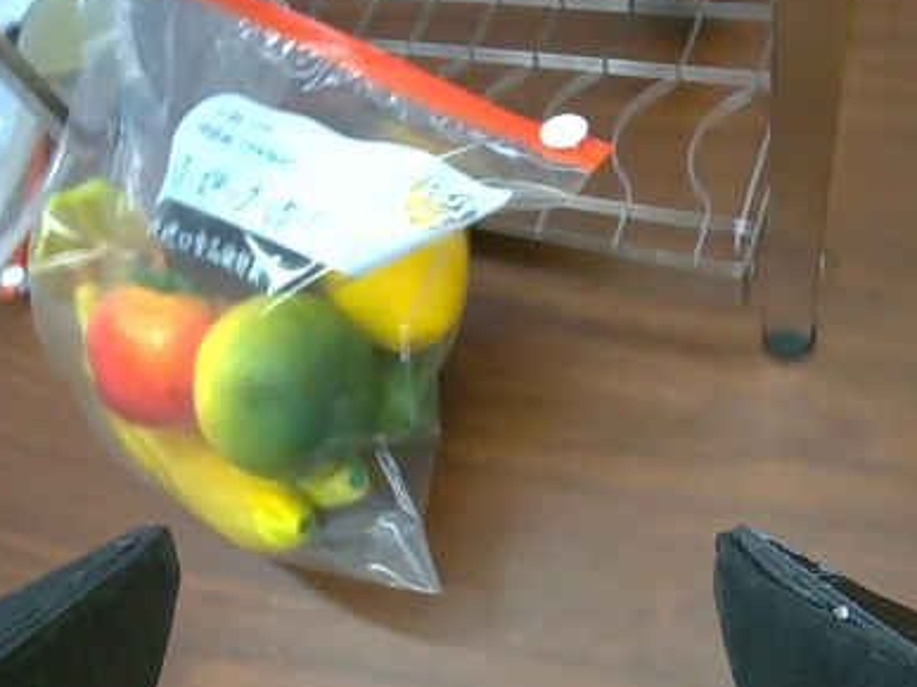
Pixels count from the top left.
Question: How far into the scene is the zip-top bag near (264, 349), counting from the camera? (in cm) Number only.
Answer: 34.1

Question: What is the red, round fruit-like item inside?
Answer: A clear plastic bag.

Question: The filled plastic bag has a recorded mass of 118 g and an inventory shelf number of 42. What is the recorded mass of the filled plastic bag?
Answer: 118 g

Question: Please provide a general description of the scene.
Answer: A clear plastic bag with a red-orange seal and a white label lies on a brown wood-grain surface, holding colourful fruit-like items. A wire rack stands at the top of the view. Two dark gripper fingers are visible at the lower corners.

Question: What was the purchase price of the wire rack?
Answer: The photo cannot show that.

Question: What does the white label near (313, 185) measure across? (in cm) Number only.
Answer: 4.7

